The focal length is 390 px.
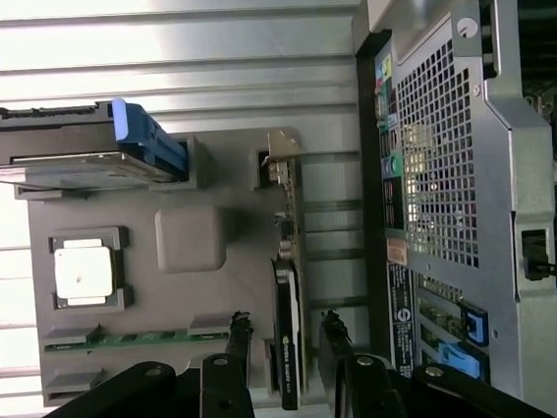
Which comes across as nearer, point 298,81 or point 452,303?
point 452,303

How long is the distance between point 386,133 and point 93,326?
0.268 meters

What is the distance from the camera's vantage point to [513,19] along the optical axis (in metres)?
0.166

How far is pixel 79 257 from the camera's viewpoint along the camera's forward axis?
0.284 m

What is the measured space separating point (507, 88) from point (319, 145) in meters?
0.164

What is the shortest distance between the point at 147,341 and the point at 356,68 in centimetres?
26.1

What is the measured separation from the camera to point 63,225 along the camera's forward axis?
29.7cm

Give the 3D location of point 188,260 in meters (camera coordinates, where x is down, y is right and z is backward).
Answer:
(0.022, -0.039, -0.168)

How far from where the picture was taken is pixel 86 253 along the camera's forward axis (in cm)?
28.4

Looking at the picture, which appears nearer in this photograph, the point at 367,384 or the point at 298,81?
the point at 367,384

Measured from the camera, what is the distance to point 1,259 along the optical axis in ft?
0.999

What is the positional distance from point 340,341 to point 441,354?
3.93 inches

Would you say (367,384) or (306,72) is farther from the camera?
(306,72)

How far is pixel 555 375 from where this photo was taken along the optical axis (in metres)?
0.151

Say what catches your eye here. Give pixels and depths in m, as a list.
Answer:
- gpu [289, 268]: 0.238 m

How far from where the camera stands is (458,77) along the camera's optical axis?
0.186m

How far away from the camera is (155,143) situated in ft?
0.610

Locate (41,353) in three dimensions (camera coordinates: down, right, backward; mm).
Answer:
(105, -172, -272)
